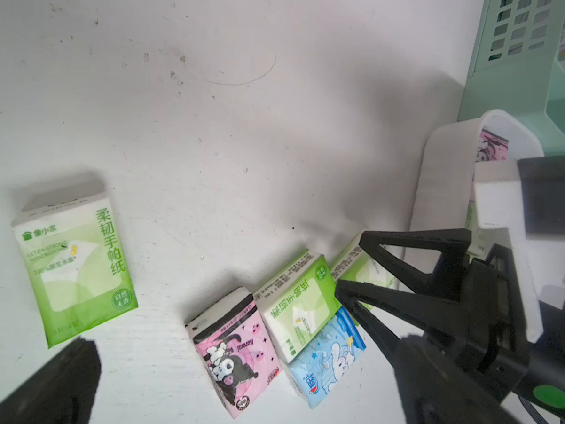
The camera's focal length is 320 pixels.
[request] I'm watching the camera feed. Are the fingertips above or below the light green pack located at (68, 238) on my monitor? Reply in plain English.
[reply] The fingertips appear below the light green pack located at (68, 238) in the camera image.
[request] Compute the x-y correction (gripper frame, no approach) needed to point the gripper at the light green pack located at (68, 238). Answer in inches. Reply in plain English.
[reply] To center the light green pack located at (68, 238) on the tool axis, the gripper moves 4.2 in to the left and 1.1 in down.
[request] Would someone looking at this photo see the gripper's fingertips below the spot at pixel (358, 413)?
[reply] No.
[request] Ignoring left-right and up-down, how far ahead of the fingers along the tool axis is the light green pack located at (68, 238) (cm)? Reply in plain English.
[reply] The forward distance from the fingertips along the approach axis to the light green pack located at (68, 238) is 8.8 cm.
